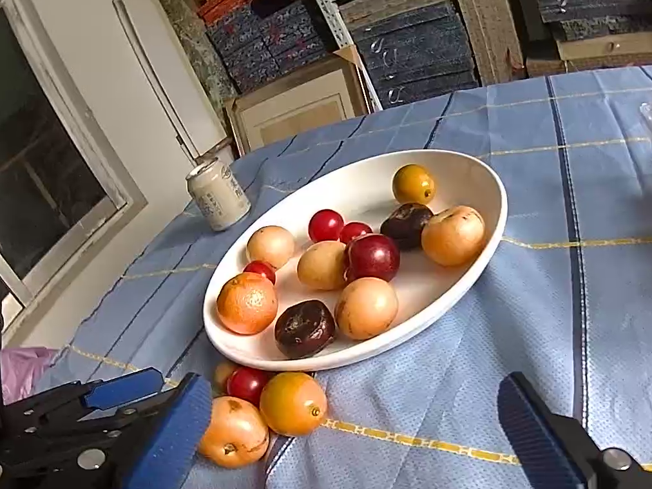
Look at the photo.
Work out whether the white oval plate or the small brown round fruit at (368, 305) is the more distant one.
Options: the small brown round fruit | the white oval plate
the white oval plate
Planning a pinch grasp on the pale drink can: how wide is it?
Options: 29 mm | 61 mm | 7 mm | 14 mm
61 mm
